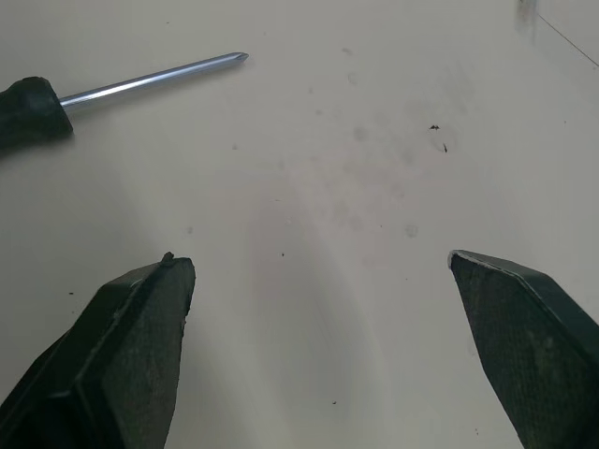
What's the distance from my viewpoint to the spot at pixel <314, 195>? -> 0.154m
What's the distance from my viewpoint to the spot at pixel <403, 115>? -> 0.179m
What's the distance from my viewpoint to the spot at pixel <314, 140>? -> 0.160m
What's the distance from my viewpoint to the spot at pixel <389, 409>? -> 0.134m
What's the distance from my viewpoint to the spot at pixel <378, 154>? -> 0.169m
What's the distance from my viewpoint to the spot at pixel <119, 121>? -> 0.135m
